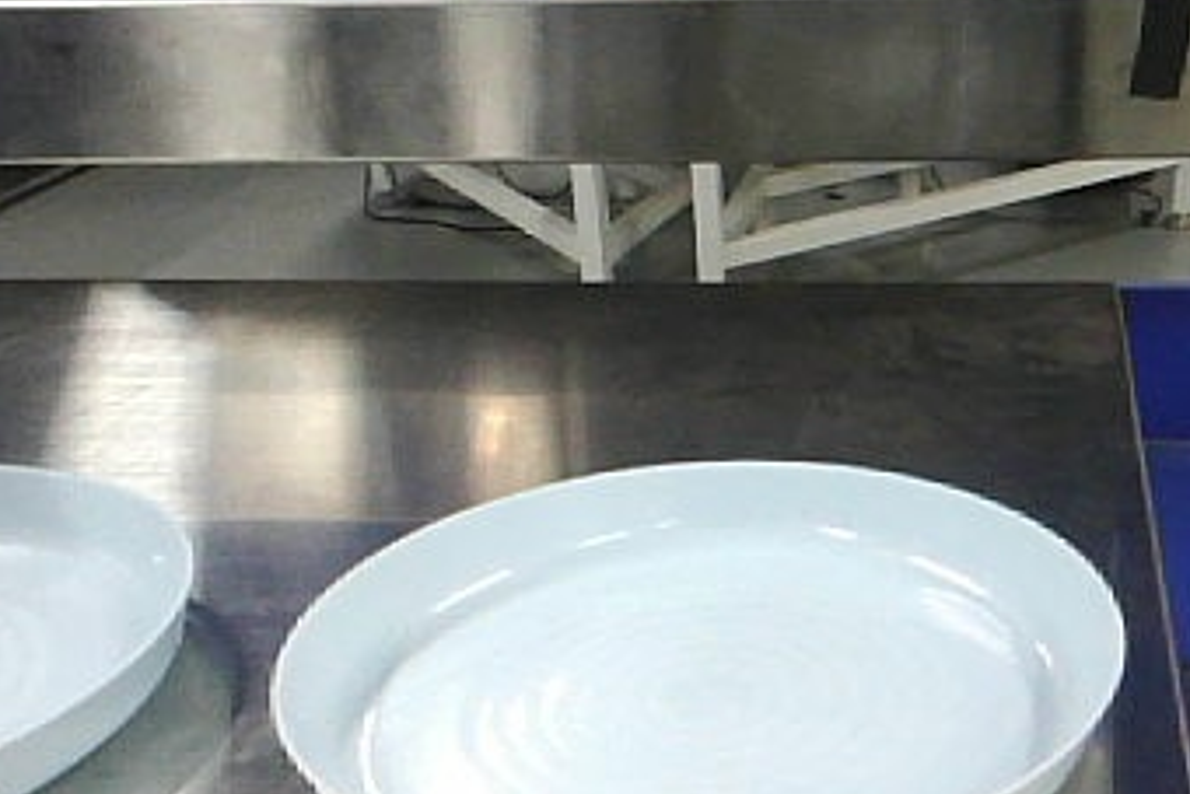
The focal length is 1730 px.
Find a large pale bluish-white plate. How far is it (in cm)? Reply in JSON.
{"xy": [684, 694], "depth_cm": 39.9}
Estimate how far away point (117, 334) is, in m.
0.64
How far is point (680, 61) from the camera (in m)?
0.64
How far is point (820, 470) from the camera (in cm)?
46.4
